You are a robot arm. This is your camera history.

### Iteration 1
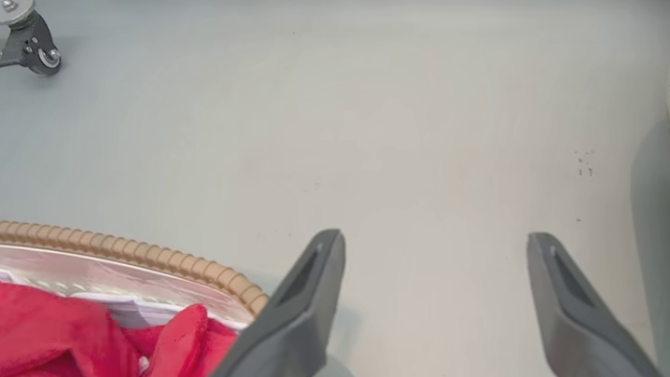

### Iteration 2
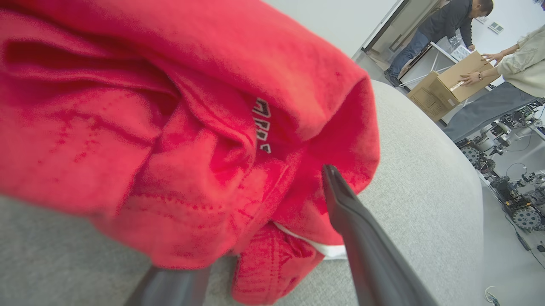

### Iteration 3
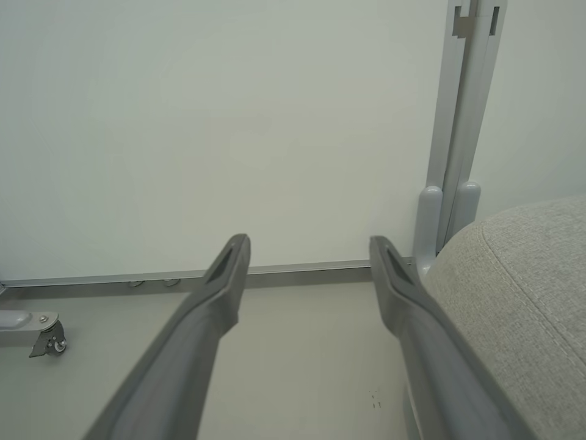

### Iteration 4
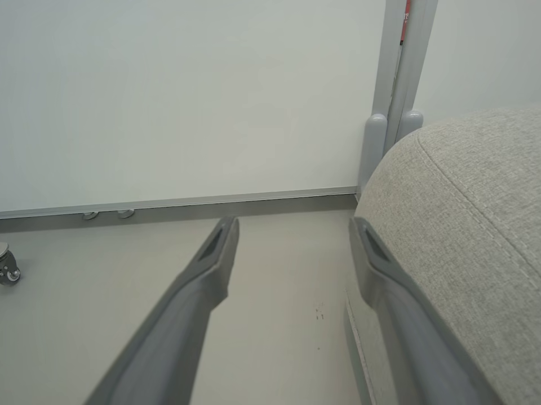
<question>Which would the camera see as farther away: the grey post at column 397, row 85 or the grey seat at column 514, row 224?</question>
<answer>the grey post</answer>
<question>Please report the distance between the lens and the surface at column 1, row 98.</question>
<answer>46.6 centimeters</answer>
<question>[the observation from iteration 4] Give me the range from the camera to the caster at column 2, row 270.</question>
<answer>53.0 centimeters</answer>
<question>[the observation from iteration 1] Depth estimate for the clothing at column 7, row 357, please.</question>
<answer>20.9 centimeters</answer>
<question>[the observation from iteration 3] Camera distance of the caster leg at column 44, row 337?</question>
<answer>56.2 centimeters</answer>
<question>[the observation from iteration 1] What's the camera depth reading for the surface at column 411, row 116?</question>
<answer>44.7 centimeters</answer>
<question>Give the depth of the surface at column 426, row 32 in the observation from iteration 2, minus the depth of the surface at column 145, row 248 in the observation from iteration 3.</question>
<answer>202.7 centimeters</answer>
